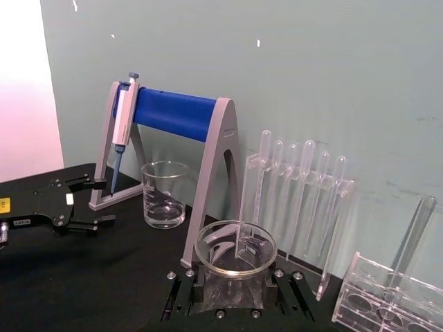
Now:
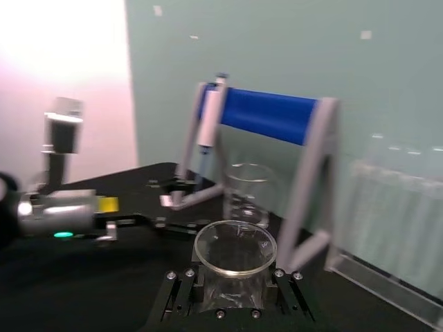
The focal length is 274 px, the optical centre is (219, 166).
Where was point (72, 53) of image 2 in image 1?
out of view
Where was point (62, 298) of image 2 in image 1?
out of view
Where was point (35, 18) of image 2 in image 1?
out of view
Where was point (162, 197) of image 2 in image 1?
[67, 196]
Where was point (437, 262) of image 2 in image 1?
[320, 238]
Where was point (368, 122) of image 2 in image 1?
[264, 121]
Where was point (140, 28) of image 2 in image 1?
[57, 24]
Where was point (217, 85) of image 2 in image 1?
[130, 85]
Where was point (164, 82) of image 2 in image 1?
[85, 82]
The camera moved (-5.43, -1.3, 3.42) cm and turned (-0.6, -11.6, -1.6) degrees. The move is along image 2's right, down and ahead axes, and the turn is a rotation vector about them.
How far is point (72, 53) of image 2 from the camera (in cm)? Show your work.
In image 1: out of view, so can't triangulate
Estimated depth ≈ 84.0 cm
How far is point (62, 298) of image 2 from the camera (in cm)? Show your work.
In image 1: out of view, so can't triangulate
Estimated depth ≈ 37.0 cm
